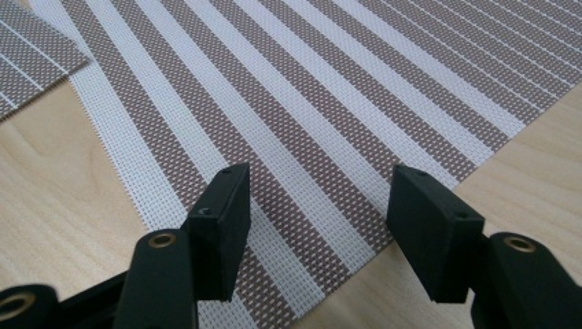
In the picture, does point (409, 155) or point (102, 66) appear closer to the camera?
point (409, 155)

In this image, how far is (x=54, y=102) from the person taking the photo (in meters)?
0.136

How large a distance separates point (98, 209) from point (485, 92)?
0.569 feet

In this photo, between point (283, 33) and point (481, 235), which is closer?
point (481, 235)

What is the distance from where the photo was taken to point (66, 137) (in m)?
0.127

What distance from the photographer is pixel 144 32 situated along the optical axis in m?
0.158

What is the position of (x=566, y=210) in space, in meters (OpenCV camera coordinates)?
(0.105, 0.018, 0.113)

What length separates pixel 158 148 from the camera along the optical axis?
0.124 metres

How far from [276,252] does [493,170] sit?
3.66 inches

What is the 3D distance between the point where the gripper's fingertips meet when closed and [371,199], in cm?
2.3

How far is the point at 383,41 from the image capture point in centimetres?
15.4

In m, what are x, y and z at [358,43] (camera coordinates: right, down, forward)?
(0.035, -0.062, 0.153)

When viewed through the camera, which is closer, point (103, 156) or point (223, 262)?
point (223, 262)

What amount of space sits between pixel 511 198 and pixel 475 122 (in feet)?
0.116

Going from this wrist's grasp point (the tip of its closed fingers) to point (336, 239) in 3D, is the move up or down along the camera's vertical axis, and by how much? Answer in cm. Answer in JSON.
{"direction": "down", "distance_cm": 2.0}

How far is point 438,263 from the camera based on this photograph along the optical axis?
0.067m

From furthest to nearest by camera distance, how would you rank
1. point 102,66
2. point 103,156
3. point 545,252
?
point 102,66 > point 103,156 > point 545,252

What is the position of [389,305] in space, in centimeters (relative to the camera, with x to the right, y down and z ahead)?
(3.2, 4.6, 9.7)

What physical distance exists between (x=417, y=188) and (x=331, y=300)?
4.9cm

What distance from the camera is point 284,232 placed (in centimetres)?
10.8

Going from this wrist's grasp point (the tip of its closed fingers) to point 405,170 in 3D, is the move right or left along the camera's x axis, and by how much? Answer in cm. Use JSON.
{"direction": "right", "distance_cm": 2.4}

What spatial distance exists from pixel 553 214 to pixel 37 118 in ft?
0.711

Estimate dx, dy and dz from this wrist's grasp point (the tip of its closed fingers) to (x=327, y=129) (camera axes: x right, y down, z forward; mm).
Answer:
(7, -21, 16)

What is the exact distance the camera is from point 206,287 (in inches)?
2.64

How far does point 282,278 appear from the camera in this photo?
0.101 meters

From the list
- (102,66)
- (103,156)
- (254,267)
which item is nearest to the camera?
(254,267)

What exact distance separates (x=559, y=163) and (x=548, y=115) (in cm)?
2.5
